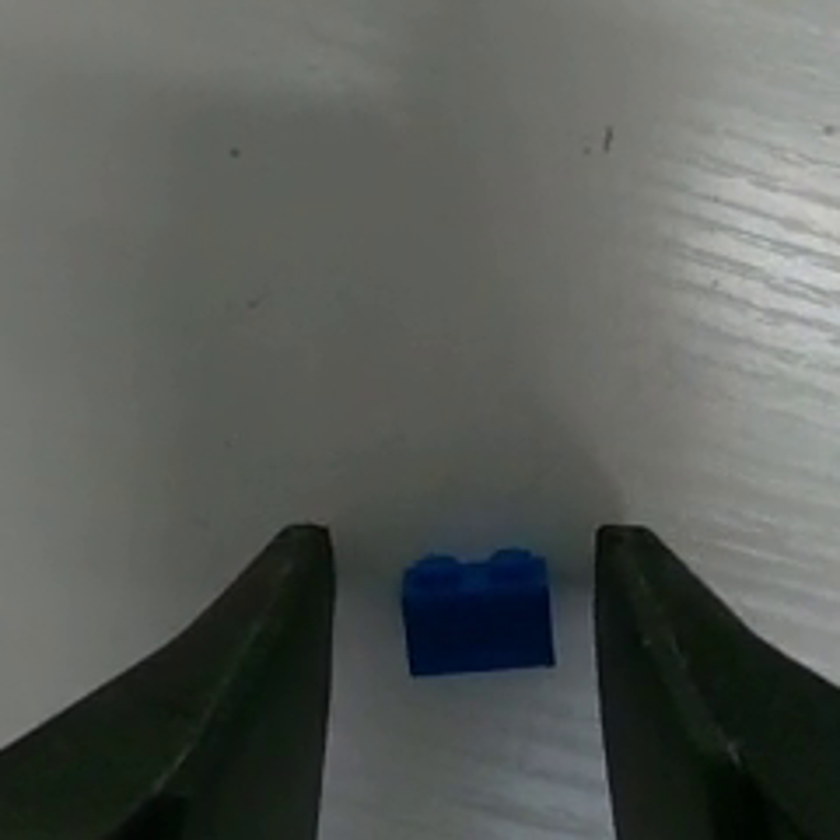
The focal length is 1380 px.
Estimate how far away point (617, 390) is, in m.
0.147
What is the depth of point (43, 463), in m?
0.148
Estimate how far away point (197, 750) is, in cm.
8.5
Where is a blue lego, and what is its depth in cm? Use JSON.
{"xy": [481, 617], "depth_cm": 14.7}
